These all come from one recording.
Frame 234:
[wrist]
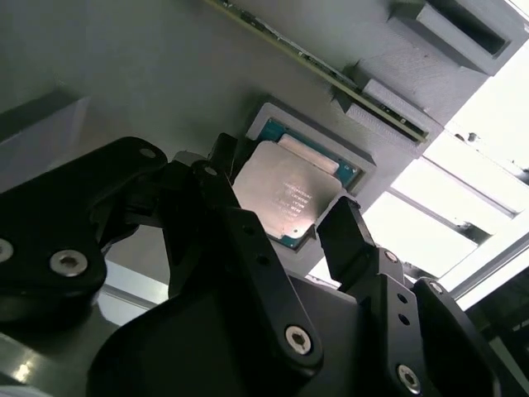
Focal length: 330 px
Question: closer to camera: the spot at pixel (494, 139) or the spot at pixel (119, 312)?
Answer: The spot at pixel (494, 139)

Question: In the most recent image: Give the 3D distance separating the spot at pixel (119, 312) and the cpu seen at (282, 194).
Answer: 16.1 centimetres

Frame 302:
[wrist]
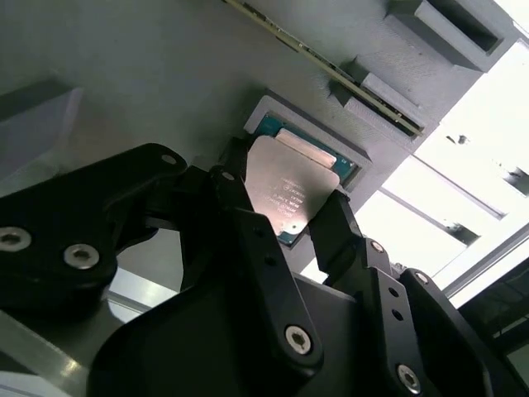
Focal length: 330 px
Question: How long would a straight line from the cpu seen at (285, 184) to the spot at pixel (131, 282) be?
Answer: 12.7 centimetres

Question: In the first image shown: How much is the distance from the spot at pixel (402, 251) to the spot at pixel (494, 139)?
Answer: 7.5 centimetres

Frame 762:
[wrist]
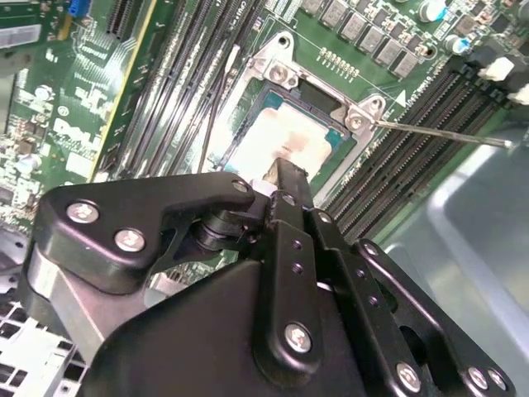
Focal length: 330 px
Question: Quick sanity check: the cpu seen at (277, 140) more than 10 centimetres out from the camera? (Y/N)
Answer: Y

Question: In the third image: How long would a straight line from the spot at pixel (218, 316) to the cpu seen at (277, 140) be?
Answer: 12.0 centimetres

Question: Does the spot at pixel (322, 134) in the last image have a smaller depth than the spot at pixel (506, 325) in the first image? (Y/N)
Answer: Y

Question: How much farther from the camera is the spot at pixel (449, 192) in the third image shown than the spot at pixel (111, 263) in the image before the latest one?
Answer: 12.6 centimetres

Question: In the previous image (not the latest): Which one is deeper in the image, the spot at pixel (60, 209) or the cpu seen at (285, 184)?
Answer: The cpu seen at (285, 184)

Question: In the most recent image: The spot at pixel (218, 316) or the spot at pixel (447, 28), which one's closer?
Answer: The spot at pixel (218, 316)

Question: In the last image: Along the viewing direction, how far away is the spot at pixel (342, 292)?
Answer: 8.9 centimetres

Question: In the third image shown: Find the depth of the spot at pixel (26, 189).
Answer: 20.1 centimetres

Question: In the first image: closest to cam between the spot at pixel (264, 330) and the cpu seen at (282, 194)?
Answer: The spot at pixel (264, 330)

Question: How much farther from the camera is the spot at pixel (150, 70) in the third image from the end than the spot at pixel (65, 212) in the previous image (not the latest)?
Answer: 6.8 centimetres

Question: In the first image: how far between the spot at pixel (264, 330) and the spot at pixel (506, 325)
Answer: 140.1 centimetres

